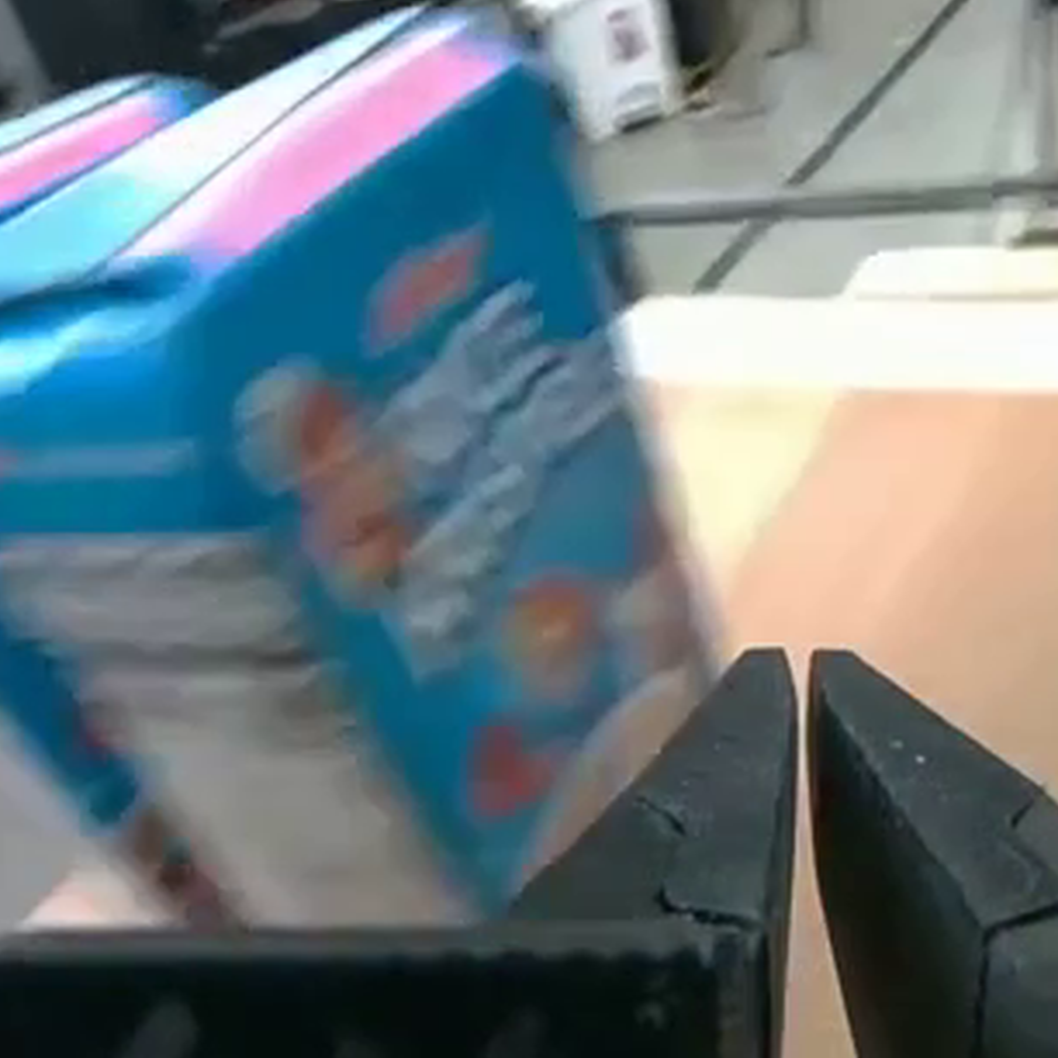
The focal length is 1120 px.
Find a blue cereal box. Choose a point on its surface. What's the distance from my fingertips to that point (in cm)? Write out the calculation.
Where the fingertips would meet: pixel (802, 697), depth ≈ 11.0 cm
Blue cereal box: pixel (261, 368), depth ≈ 10.2 cm
Forward = object depth − fingertip depth = 10.2 − 11.0 = -0.8 cm
Right of the fingertips ≈ -5.0 cm
Down from the fingertips ≈ -3.1 cm
Straight-line distance = √(forward² + right² + down²) = √((-0.8)² + (-5.0)² + (-3.1)²) = 5.9 cm
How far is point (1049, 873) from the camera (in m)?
0.064
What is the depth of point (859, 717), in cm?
8.8
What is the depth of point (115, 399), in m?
0.093
